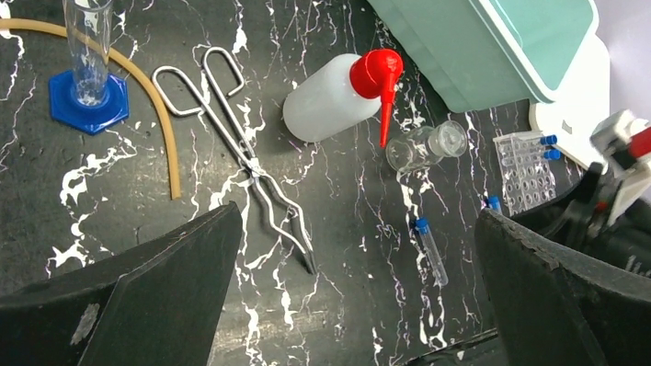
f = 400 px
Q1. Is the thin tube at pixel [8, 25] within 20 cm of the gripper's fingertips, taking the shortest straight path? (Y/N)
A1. N

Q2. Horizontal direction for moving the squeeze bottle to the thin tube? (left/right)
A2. Left

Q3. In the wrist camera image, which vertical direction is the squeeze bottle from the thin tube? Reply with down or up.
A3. Down

